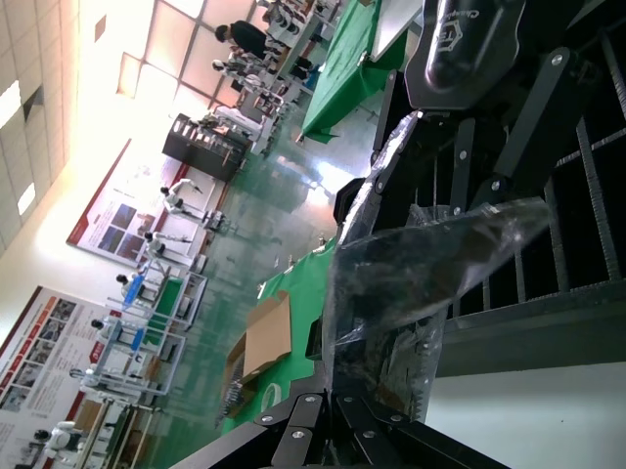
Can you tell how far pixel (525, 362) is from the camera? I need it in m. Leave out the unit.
0.44
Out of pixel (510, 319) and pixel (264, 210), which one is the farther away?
pixel (264, 210)
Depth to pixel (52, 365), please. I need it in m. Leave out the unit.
6.18
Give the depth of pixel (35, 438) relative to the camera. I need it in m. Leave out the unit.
5.64
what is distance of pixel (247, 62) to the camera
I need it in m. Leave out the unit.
5.37
